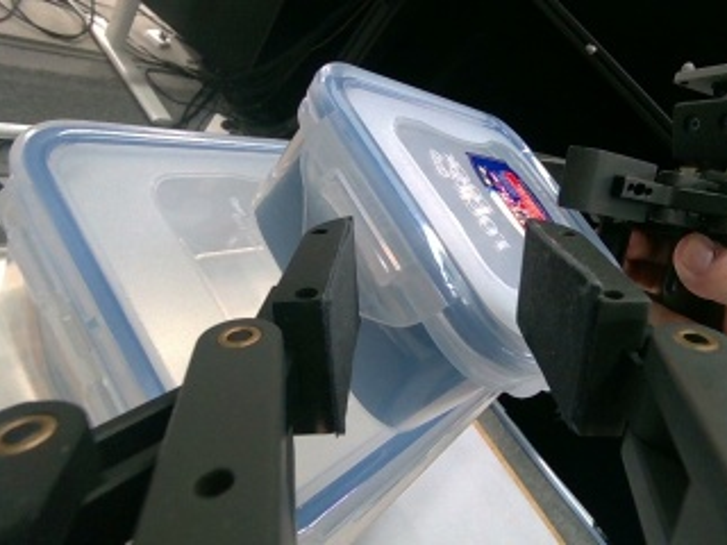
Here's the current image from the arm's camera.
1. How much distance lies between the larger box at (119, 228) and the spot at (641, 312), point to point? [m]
0.120
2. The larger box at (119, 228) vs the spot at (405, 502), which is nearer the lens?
larger box at (119, 228)
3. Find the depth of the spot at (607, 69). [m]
0.970
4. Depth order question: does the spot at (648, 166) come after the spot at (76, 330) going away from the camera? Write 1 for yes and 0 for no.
1
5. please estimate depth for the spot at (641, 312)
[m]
0.071
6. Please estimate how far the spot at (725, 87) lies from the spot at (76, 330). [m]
0.279
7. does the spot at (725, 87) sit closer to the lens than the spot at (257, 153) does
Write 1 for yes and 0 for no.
0
